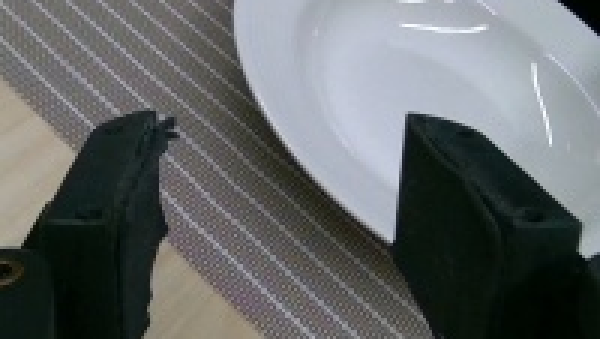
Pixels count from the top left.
What's the distance to the point at (328,1) from the camera position?
[A] 7 cm
[B] 31 cm
[C] 15 cm
[D] 64 cm
B
Along the viewing direction, how far away is the point at (511,313)?
[A] 17 cm
[B] 8 cm
B
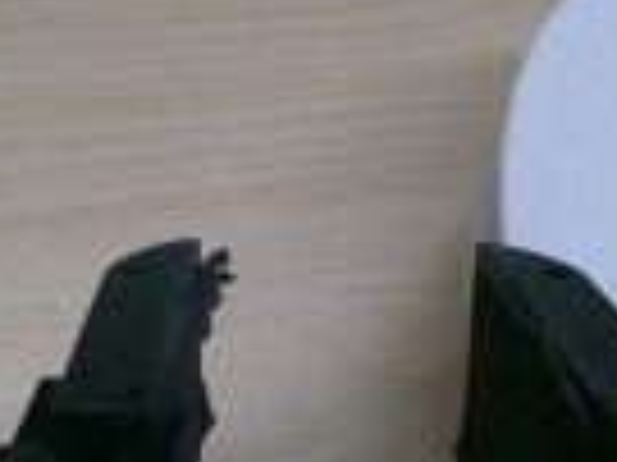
What's the distance to the point at (354,107) from the camera position?
[A] 7 cm
[B] 13 cm
[C] 23 cm
[D] 4 cm
C
Along the viewing direction, how far away is the point at (116,189)?
[A] 43 cm
[B] 21 cm
B
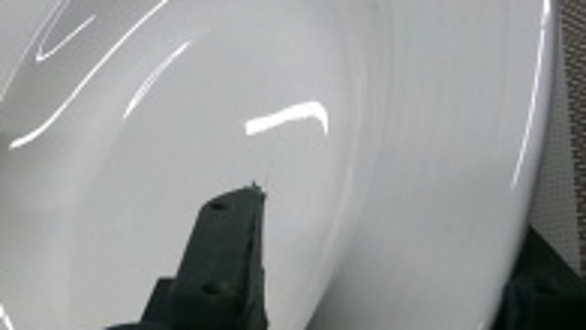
What's the distance to the point at (37,172) from the camera position?
[A] 10 cm
[B] 20 cm
B
Along the viewing direction, how far away is the point at (85,250)?
[A] 12 cm
[B] 30 cm
[C] 19 cm
C
